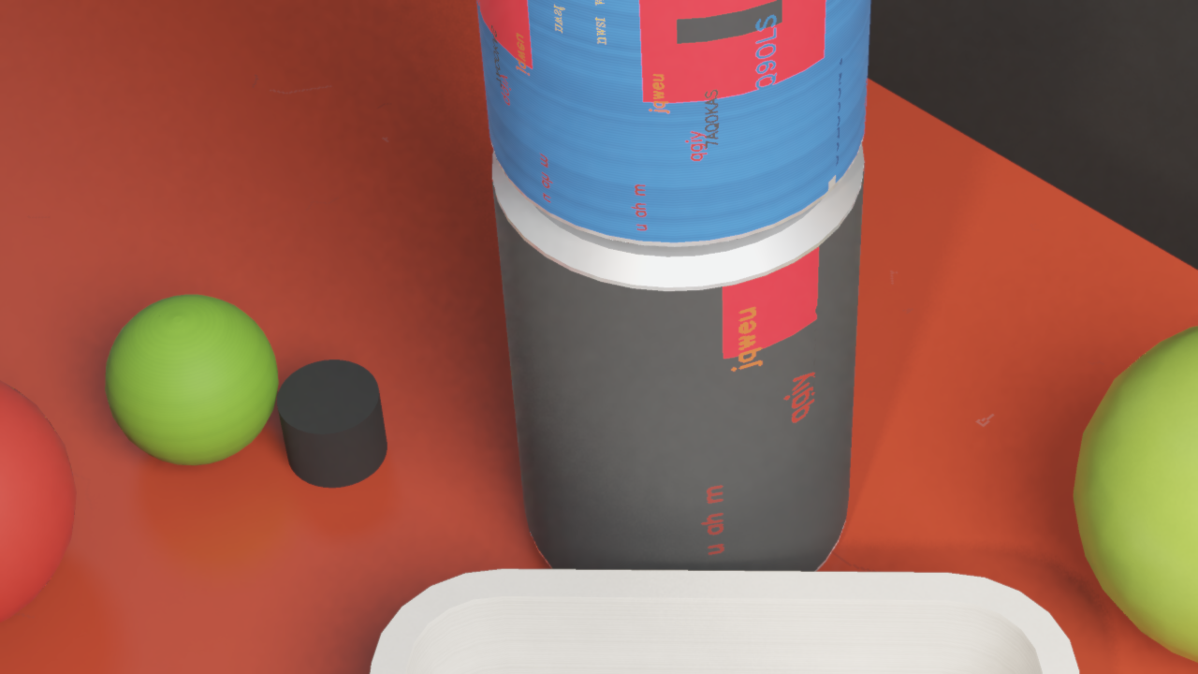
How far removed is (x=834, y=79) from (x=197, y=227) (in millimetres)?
241

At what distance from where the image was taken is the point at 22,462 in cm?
51.9

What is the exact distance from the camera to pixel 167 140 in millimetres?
661

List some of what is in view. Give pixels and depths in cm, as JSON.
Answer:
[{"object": "cap", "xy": [332, 423], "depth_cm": 55.9}]

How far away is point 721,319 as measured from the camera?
468mm

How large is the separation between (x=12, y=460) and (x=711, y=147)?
17.4cm

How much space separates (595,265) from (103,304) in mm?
197

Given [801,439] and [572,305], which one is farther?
[801,439]

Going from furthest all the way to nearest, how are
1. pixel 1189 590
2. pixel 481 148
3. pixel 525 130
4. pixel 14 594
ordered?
pixel 481 148 → pixel 14 594 → pixel 1189 590 → pixel 525 130

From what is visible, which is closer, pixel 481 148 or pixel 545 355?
pixel 545 355

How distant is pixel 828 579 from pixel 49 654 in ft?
0.571

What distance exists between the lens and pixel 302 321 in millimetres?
610

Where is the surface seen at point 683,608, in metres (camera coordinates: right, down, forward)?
(0.017, 0.056, 0.502)

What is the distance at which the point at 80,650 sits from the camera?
541 millimetres

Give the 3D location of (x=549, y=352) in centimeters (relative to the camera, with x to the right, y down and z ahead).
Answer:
(-1.0, 0.3, 49.0)

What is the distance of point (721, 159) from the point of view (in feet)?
1.454

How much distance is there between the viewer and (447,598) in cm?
50.2

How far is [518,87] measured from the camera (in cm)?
44.8
